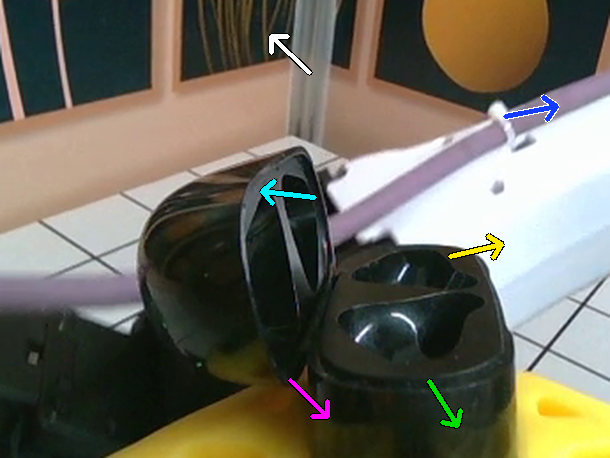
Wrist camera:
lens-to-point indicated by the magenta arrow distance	7.0 cm
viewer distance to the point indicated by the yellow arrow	19.4 cm
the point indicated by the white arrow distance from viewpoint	96.9 cm
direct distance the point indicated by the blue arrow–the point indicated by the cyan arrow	15.8 cm
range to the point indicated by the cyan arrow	8.7 cm
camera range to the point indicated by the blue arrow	21.6 cm
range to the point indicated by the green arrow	6.5 cm
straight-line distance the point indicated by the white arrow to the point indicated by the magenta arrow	94.5 cm
